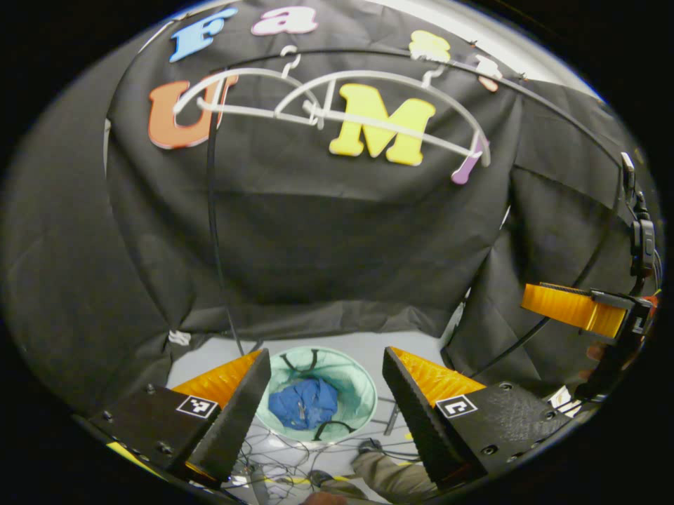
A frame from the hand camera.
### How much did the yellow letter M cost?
The photo can't show what the yellow letter M cost.

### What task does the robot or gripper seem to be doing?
Probably handling laundry

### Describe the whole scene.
A wide fisheye view looks past dark gripper jaws with orange parts toward a round, light green basket holding blue fabric. Black cloth hangs behind it, with white hangers and colourful letters in front of the cloth. Cables and part of a person's legs and shoes can be seen near the bottom.

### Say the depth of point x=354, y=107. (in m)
~0.56 m.

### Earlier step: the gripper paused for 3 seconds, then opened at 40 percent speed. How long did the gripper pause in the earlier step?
The gripper paused for 3 seconds.

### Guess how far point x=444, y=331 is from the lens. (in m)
~1.13 m.

